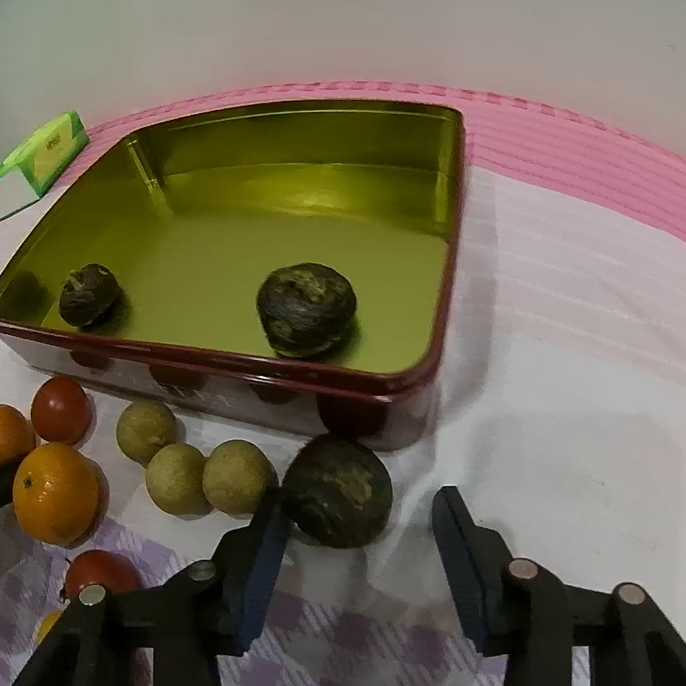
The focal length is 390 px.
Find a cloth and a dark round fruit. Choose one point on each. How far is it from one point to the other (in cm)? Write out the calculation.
Cloth: at (648, 410), depth ≈ 13.3 cm
Dark round fruit: at (304, 303), depth ≈ 13.6 cm
Difference across the image ≈ 15.1 cm
Depth difference = 13.6 - 13.3 = 0.3 cm
Distance = sqrt(difference across the image^2 + depth difference^2) = sqrt(15.1^2 + 0.3^2) = 15.1 cm
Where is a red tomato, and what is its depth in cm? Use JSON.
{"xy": [103, 568], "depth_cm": 10.3}
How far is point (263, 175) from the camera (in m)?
0.216
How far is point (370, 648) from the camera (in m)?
0.107
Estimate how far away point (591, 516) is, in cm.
11.9
